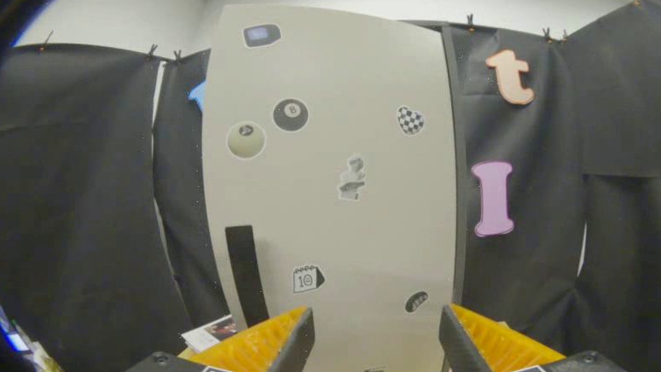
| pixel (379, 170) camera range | 36.2 cm |
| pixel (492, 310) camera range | 90.5 cm |
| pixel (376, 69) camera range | 35.5 cm |
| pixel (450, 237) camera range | 40.7 cm |
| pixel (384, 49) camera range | 35.8 cm |
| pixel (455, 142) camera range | 40.4 cm |
